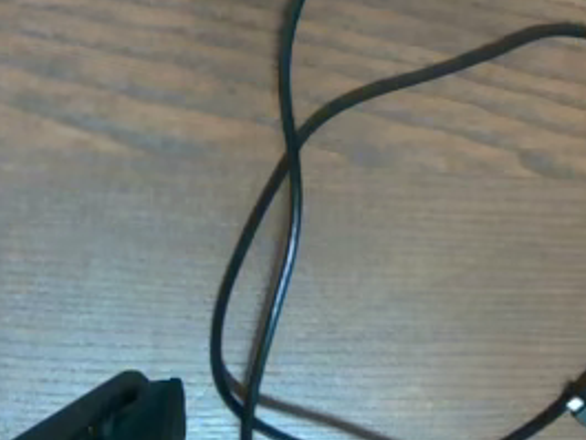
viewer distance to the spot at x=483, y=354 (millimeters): 321
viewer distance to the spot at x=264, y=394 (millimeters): 311
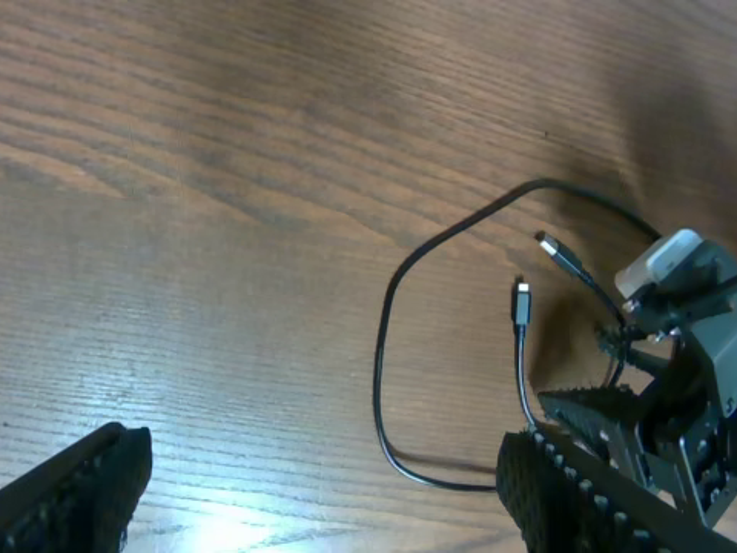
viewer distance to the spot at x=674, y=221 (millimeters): 385
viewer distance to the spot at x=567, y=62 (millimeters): 349
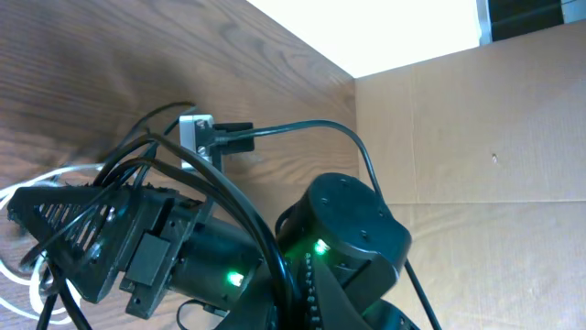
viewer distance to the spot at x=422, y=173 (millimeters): 842
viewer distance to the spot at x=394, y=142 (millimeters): 892
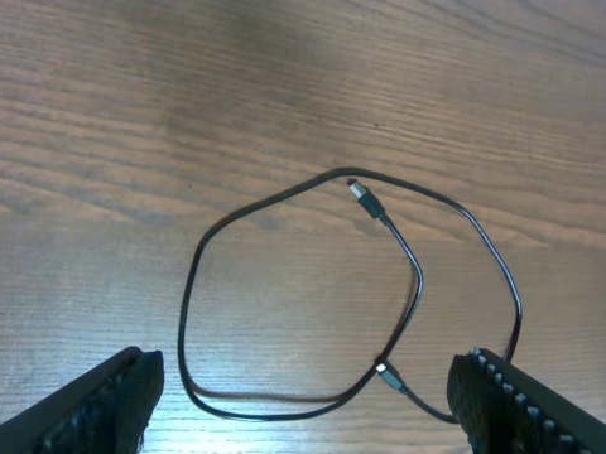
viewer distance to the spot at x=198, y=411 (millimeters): 294
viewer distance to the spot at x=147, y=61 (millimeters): 292
